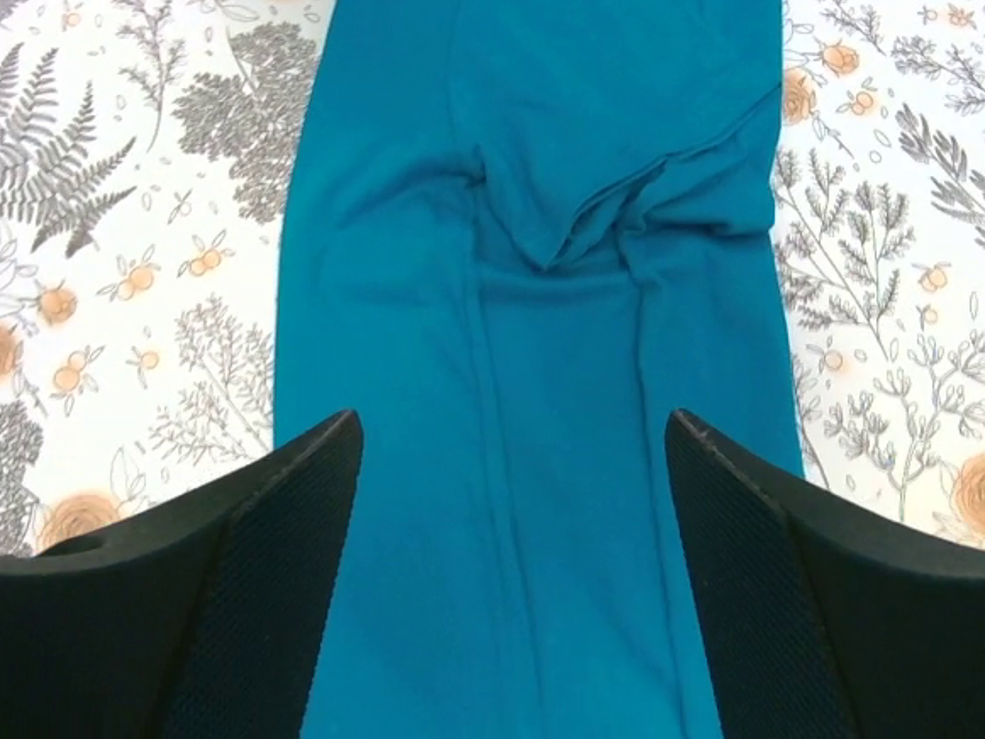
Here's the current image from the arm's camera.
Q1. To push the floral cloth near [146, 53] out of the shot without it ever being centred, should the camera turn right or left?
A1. right

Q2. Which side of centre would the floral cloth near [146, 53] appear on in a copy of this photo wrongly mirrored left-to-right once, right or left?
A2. right

